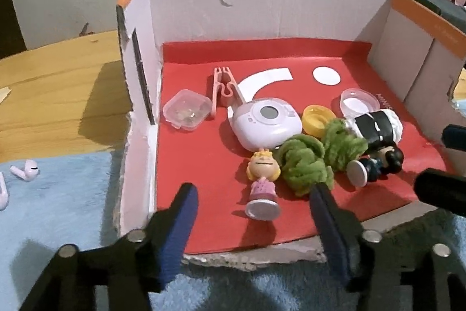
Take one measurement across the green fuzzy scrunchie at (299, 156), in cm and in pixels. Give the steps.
Actual size ~ 2.9 cm
Opposite edges: (281, 173), (322, 158)
Size in pixels = sqrt((322 - 281)**2 + (173 - 158)**2) = 44 px
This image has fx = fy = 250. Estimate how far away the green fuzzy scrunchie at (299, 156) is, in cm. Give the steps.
Distance = focal length * actual size / size in pixels = 250 * 2.9 / 44 = 16.5 cm
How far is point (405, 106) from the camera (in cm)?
25.5
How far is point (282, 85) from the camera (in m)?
0.25
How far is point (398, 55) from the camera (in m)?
0.26
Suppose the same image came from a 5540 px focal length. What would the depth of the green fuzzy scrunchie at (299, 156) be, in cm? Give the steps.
Distance = focal length * actual size / size in pixels = 5540 * 2.9 / 44 = 365.1 cm
